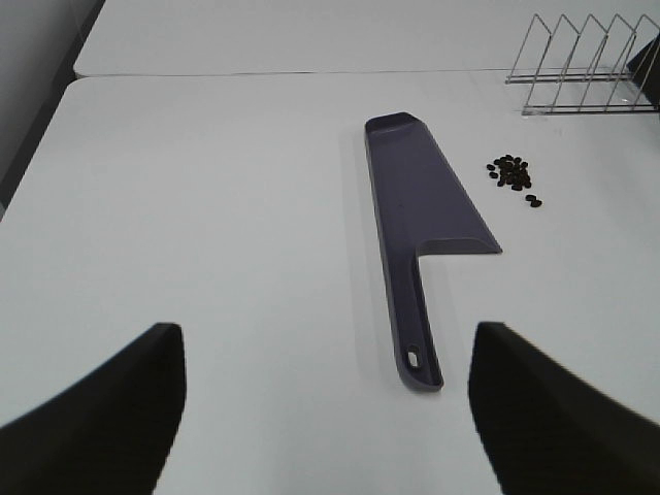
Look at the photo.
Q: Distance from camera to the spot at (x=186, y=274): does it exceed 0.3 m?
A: Yes
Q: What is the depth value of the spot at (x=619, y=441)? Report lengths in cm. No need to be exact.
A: Its depth is about 7 cm.
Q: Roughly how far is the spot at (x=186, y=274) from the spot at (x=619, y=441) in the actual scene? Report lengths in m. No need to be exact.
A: ~0.41 m
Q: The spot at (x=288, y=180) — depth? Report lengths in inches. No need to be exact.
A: It's about 21 in away.
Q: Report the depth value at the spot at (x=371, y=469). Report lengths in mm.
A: Maybe 341 mm.
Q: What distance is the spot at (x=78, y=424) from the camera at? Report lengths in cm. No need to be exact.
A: Around 8 cm.
